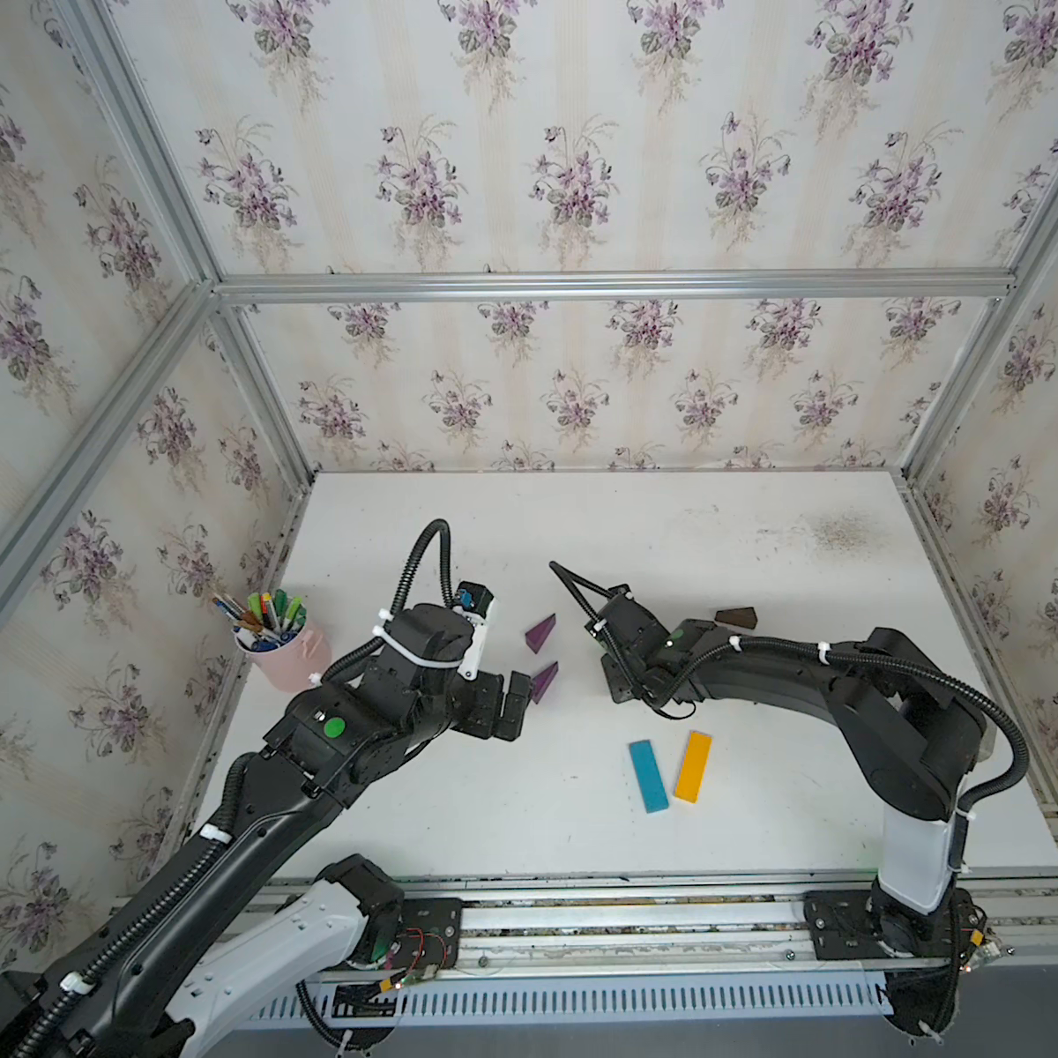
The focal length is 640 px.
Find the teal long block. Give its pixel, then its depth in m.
(643, 756), 0.867 m
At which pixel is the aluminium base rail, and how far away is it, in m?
(681, 950), 0.738 m
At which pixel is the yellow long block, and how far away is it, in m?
(692, 769), 0.869 m
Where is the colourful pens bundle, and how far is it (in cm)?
(271, 621), 89.9 cm
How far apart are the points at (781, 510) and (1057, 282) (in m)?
0.519
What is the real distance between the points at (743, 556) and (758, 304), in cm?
41.4
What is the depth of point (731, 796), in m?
0.850
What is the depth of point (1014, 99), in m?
0.810
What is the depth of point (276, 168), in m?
0.854
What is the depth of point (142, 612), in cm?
82.6
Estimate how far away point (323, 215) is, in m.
0.900
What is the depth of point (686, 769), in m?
0.870
